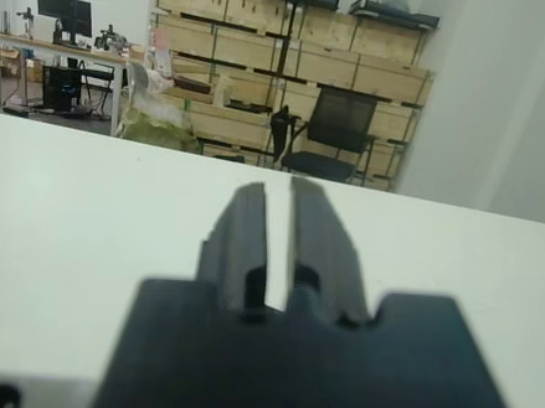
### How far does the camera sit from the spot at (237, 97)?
Approximately 9.3 feet

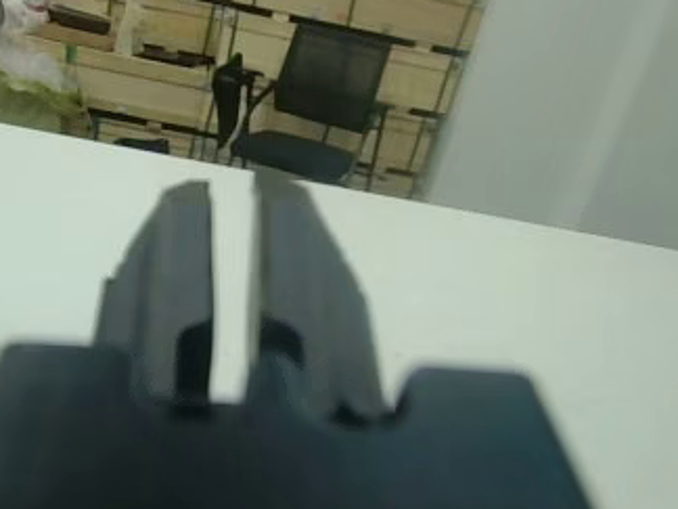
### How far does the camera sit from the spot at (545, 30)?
Approximately 8.5 feet

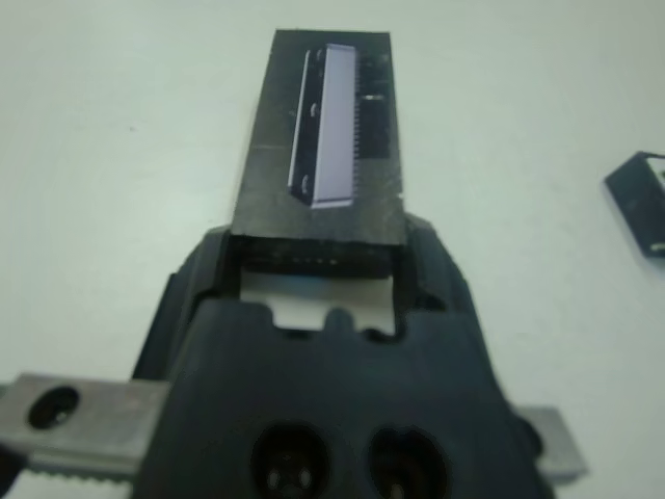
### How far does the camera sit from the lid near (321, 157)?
Approximately 0.3 feet

